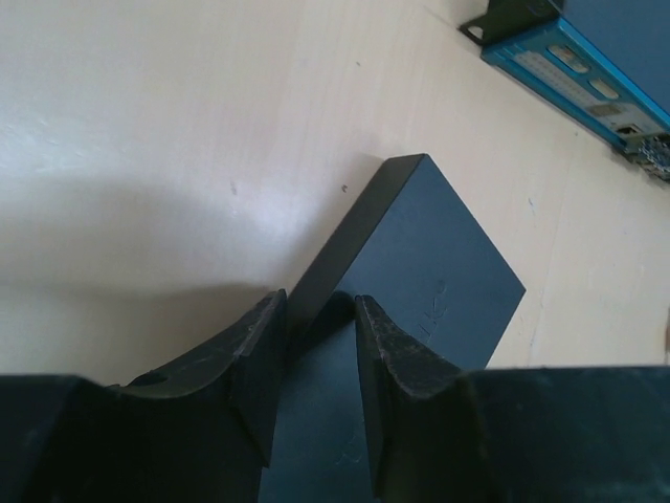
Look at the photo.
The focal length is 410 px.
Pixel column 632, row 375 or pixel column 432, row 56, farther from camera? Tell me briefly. Pixel column 432, row 56 is deeper.
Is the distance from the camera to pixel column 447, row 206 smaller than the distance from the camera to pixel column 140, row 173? No.
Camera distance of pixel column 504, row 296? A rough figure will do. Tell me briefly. It's roughly 8 in from the lens.
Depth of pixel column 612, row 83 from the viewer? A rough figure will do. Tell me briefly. I'd say 8 in.
